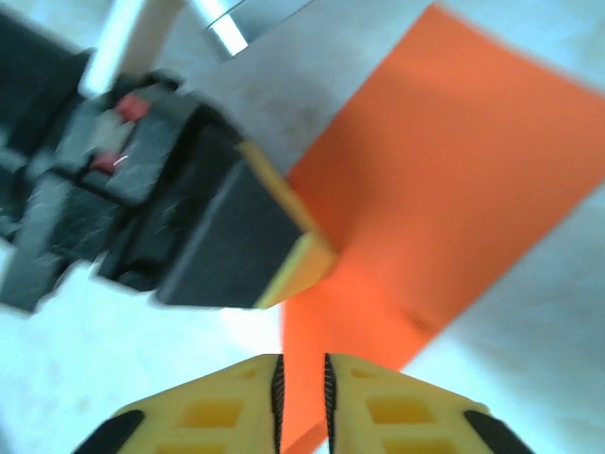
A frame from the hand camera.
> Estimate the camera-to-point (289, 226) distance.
About 12.5 cm
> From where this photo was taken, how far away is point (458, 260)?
About 14.7 cm
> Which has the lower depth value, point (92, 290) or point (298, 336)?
Point (298, 336)
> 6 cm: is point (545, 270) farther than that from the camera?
Yes
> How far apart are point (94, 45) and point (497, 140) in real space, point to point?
About 25.6 cm
